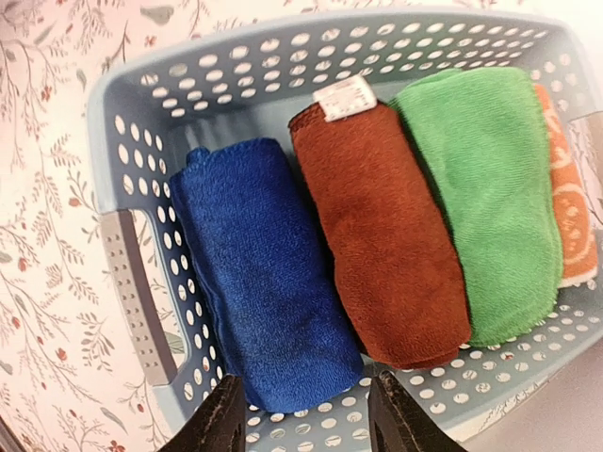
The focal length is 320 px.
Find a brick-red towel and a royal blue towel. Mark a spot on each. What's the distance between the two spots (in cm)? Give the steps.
Brick-red towel: pixel (399, 273), depth ≈ 15.1 cm
Royal blue towel: pixel (281, 327), depth ≈ 15.3 cm
Difference across the image ≈ 6.3 cm
Depth difference = 15.3 − 15.1 = 0.2 cm
Straight-line distance = √(difference across the image² + depth difference²) = √(6.3² + 0.2²) = 6.3 cm
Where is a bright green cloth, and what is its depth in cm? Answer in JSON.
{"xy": [476, 122], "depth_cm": 13.3}
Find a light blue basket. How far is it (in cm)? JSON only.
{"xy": [220, 89], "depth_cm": 16.3}
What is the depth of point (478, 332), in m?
0.165
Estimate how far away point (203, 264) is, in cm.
15.0
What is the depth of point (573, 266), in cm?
15.4
